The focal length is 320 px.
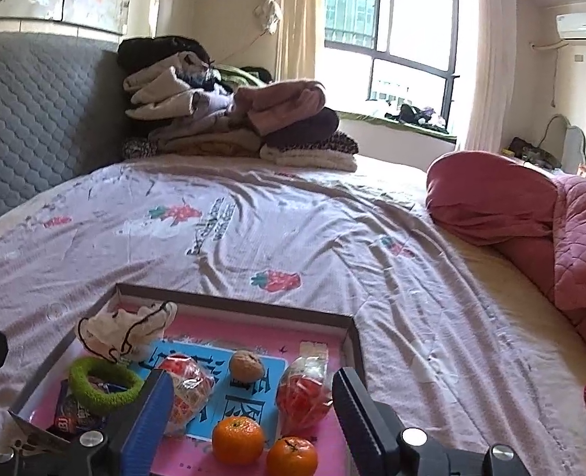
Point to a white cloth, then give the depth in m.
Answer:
(125, 328), 0.243 m

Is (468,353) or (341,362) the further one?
(468,353)

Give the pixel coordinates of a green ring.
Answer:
[103,386]

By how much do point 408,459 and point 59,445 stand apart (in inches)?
9.94

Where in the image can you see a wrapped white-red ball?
[184,393]

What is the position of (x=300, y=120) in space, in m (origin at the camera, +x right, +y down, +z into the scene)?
(0.035, -0.453, 1.179)

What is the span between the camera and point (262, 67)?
97.31 inches

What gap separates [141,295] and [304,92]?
104.9cm

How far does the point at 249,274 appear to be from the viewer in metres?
0.475

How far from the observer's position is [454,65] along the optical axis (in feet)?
9.595

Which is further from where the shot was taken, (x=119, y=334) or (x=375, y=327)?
(x=375, y=327)

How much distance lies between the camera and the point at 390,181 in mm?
1192

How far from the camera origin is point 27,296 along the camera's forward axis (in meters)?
0.337

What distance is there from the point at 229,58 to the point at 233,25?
317 millimetres

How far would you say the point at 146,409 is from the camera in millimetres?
80

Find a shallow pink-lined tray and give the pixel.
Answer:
(356, 343)

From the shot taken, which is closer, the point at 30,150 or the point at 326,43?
the point at 30,150

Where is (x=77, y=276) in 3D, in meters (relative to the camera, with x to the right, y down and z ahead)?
(-0.321, 0.047, 0.400)

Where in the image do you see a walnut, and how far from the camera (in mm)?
(248, 366), 276 mm

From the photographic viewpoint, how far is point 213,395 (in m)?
0.263

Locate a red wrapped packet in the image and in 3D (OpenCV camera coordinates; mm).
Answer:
(305, 393), at (12, 120, 230)

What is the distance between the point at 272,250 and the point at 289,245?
0.039 m

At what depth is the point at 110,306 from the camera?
0.348 m
